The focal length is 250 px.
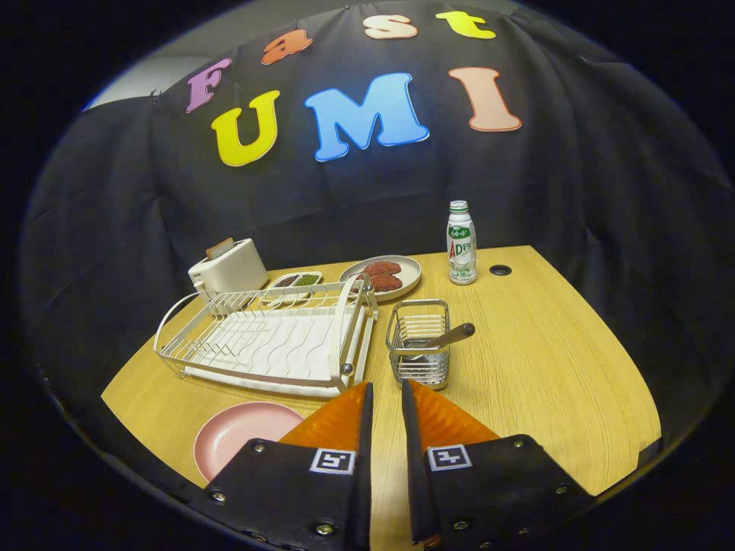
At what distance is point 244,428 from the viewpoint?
245mm

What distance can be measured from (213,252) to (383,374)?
572 millimetres

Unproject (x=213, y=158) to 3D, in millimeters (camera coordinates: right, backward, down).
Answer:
(-593, -715, -514)

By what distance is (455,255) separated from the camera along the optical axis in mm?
486

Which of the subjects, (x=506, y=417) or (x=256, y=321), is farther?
(x=256, y=321)

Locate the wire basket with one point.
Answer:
[418, 340]

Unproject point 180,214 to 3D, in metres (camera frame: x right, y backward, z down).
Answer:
(-0.824, -0.840, -0.313)

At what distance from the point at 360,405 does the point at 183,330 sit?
1.590 ft

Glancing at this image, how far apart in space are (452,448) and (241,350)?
470 mm

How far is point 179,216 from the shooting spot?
84.3cm

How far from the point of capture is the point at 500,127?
0.510m

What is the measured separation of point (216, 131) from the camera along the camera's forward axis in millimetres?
660

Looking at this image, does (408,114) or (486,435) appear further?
(408,114)

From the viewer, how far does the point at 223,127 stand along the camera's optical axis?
2.139ft

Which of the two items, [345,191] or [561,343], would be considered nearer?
[561,343]

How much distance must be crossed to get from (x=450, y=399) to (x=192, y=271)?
0.646 m

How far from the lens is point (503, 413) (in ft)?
0.678

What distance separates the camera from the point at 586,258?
0.592 m

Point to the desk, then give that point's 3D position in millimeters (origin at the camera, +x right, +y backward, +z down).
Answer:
(547, 366), at (235, -246, 137)
